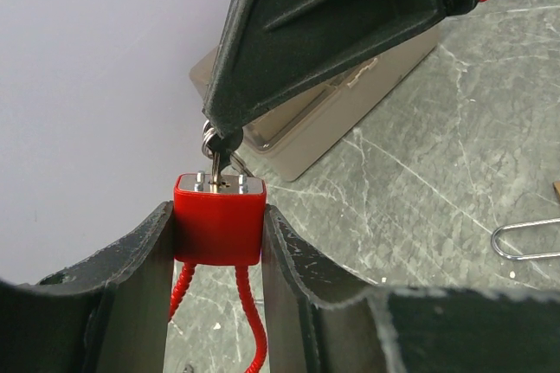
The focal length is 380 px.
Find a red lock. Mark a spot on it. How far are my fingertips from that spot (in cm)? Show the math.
Where the fingertips would meet: at (222, 211), depth ≈ 14.9 cm
Red lock: at (219, 209), depth ≈ 13.2 cm
Forward = object depth − fingertip depth = 13.2 − 14.9 = -1.7 cm
Right of the fingertips ≈ 0.0 cm
Down from the fingertips ≈ -0.3 cm
Distance = √(forward² + right² + down²) = √((-1.7)² + 0.0² + (-0.3)²) = 1.7 cm
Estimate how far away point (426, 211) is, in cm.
52.2
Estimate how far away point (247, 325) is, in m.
0.554
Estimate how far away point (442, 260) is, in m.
0.473
